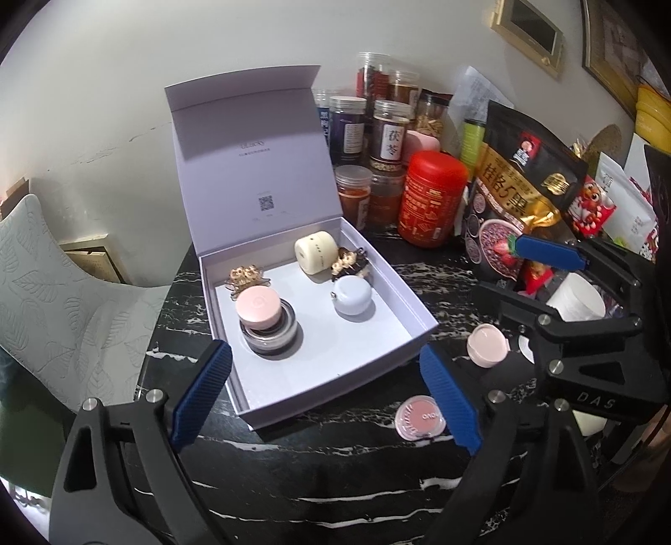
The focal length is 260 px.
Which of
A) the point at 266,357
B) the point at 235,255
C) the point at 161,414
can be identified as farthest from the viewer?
the point at 235,255

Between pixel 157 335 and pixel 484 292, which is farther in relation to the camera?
pixel 157 335

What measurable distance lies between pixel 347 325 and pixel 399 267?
142 millimetres

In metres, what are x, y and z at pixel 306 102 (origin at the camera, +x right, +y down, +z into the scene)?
(-0.033, -0.262, 0.345)

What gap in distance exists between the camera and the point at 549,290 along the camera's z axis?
290mm

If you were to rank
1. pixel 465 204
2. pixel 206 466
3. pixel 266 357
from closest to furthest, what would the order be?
pixel 206 466
pixel 266 357
pixel 465 204

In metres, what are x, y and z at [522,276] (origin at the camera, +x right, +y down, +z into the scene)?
(0.307, 0.011, 0.320)

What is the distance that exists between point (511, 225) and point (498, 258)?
0.054 meters

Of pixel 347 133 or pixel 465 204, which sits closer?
pixel 347 133

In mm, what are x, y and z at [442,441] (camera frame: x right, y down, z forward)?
(124, 185, 211)

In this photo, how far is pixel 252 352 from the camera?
0.933ft

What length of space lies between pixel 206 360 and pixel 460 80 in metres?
0.600

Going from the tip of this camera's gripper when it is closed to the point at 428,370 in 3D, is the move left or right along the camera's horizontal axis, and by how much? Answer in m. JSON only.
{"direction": "right", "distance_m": 0.045}

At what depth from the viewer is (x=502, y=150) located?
311mm

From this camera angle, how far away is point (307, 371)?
0.272 meters

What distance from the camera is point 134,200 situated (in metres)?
0.538

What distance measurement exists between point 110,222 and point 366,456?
858 mm

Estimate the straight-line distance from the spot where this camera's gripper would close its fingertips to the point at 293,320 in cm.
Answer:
16.3

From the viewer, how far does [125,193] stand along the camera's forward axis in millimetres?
519

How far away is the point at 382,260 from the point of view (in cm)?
32.8

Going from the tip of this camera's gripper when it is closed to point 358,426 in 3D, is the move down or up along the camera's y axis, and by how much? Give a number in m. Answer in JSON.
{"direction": "down", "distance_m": 0.129}

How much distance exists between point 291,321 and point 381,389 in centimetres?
12.8

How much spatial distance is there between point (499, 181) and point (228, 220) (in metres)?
0.405

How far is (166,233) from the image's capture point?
0.617 m

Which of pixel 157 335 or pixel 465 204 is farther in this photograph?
pixel 465 204

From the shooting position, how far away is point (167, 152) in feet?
1.529

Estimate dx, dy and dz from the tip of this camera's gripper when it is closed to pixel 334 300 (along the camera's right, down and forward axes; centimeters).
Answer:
(0.8, 0.4, 18.7)
